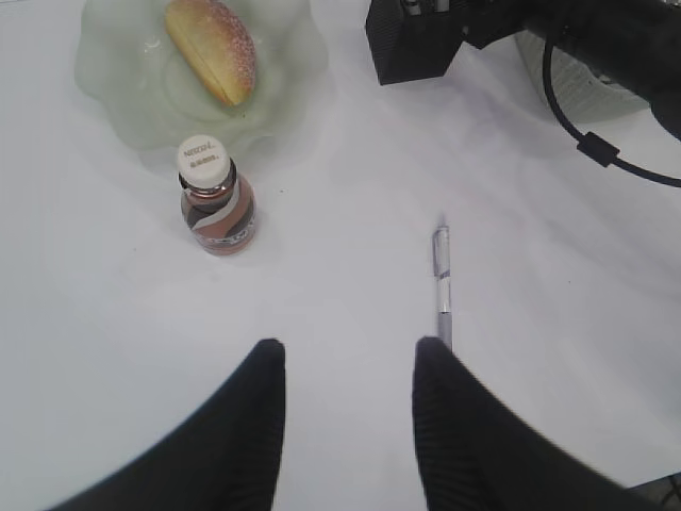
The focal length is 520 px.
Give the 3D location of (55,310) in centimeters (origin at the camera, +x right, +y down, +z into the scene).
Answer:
(-24.4, 6.2, 45.2)

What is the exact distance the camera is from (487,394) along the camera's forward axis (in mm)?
93

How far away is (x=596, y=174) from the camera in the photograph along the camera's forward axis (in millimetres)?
549

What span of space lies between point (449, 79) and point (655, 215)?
25.5 cm

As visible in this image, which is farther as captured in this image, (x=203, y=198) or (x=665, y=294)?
(x=665, y=294)

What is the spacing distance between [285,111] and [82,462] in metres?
0.347

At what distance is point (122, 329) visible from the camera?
45.4 centimetres

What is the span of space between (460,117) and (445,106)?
0.063 ft

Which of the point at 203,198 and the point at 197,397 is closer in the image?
the point at 203,198

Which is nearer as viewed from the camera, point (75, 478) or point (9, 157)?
point (75, 478)

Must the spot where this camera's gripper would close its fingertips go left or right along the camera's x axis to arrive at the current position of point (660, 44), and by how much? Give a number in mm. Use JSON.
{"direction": "right", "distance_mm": 187}

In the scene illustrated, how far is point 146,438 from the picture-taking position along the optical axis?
43.5cm

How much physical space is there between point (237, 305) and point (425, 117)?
0.877ft

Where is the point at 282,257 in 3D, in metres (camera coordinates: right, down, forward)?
(-0.055, 0.018, 0.487)

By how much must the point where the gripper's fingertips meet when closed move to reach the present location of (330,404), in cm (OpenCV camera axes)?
(-1.2, 11.3, 33.8)

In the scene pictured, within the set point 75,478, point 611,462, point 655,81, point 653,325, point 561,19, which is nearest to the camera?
point 655,81

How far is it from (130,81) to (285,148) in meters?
0.155

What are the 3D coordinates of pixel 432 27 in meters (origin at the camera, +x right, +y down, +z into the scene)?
(0.080, -0.184, 0.460)

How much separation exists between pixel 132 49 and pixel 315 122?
0.185 metres

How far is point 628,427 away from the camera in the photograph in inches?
19.18

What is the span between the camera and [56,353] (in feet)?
1.454

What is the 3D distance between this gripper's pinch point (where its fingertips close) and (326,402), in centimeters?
35.7

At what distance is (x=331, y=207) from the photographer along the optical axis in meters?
0.505

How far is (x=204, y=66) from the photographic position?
470 mm

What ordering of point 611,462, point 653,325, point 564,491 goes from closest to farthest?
point 564,491, point 611,462, point 653,325

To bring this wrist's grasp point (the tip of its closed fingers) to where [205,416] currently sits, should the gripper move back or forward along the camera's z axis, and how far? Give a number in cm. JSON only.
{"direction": "back", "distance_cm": 3.5}

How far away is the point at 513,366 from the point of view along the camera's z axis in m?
0.488
